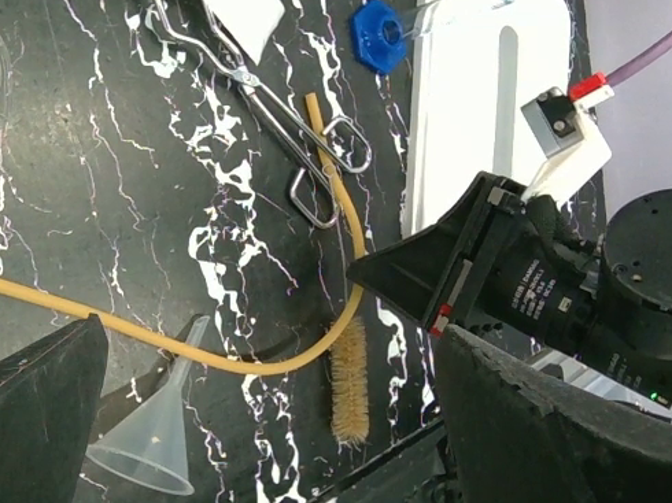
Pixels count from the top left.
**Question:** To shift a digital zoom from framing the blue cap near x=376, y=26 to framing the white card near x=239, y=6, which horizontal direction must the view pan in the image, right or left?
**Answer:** Left

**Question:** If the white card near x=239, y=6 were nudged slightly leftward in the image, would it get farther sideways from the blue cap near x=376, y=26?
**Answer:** Yes

